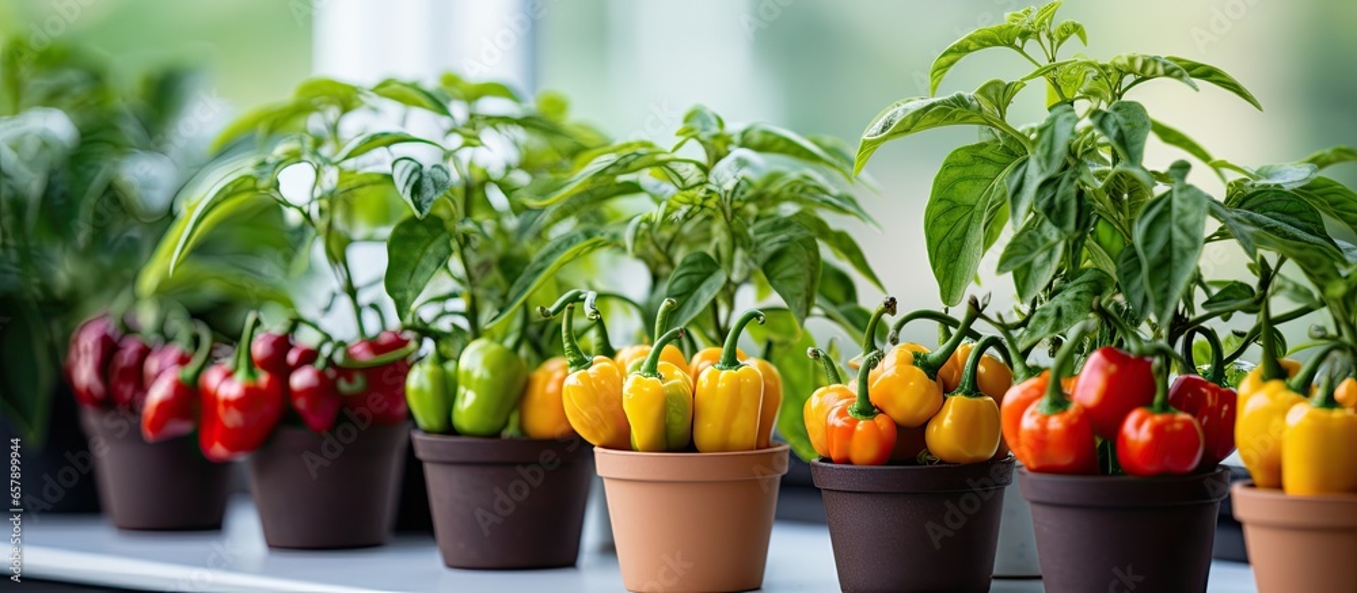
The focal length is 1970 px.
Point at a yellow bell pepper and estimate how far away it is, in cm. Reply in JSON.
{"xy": [729, 398], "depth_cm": 116.5}
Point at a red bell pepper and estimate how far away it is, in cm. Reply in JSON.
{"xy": [1057, 424], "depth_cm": 104.1}
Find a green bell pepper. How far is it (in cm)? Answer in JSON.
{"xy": [487, 388], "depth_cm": 127.6}
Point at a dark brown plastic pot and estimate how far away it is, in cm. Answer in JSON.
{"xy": [506, 500], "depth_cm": 128.9}
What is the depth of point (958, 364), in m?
1.14
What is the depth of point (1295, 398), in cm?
101.0
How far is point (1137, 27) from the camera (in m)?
1.39
